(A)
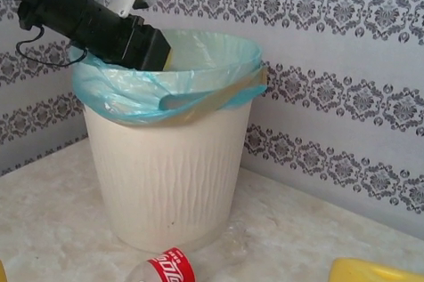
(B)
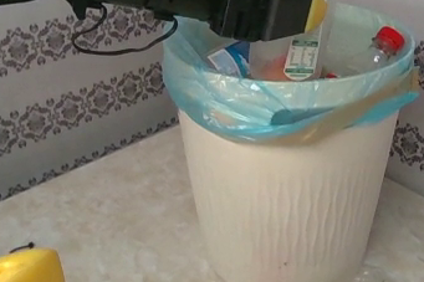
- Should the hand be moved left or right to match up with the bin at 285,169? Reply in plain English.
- The bin at 285,169? right.
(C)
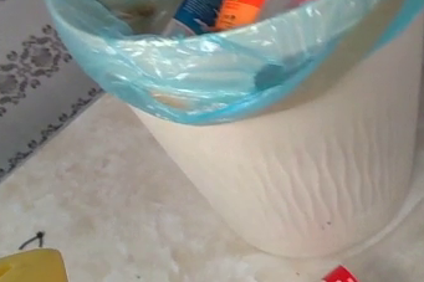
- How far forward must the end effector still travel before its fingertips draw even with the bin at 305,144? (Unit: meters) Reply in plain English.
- About 0.205 metres along the axis.
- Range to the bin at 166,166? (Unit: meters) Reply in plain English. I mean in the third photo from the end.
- Looks like 0.456 metres.
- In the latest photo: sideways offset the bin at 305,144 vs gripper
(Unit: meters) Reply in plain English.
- 0.033 metres to the right, more or less.
